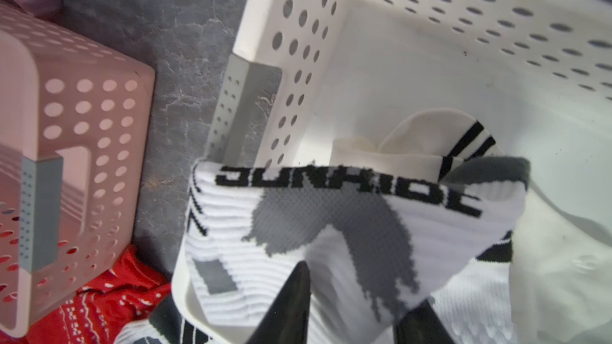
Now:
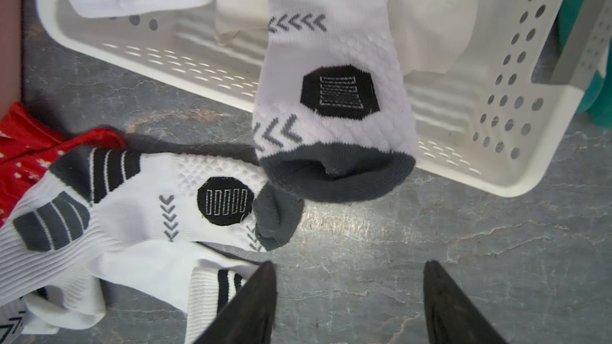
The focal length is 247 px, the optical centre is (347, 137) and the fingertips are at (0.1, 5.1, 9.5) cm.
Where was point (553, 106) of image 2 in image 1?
out of view
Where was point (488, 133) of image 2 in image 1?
out of view
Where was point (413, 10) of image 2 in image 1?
[538, 265]
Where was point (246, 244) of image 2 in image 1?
out of view
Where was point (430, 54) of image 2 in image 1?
[553, 322]
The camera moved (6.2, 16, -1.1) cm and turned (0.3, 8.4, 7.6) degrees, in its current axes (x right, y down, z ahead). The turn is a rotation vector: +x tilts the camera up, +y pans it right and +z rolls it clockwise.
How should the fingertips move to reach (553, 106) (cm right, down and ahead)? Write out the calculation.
Same point in image 1: out of view, so can't triangulate
Depth by eye ≈ 13.3 cm
Right of the camera ≈ 11.1 cm
Down from the camera ≈ -1.5 cm
Offset = (right, down, depth) - fingertips = (11.1, -1.5, 13.3) - (0.1, 5.1, 9.5) = (11.0, -6.6, 3.8) cm
If I closed now, would that point be between the fingertips? no
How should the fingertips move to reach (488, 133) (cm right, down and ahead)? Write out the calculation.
Same point in image 1: out of view, so can't triangulate
Depth by eye ≈ 17.9 cm
Right of the camera = (x - centre x) · depth / focal length = (488 - 347) · 17.9 / 247 = 10.2 cm
Down from the camera = (y - centre y) · depth / focal length = (133 - 137) · 17.9 / 247 = -0.3 cm
Offset = (right, down, depth) - fingertips = (10.2, -0.3, 17.9) - (0.1, 5.1, 9.5) = (10.1, -5.4, 8.4) cm
If I closed now, would that point be between the fingertips? no
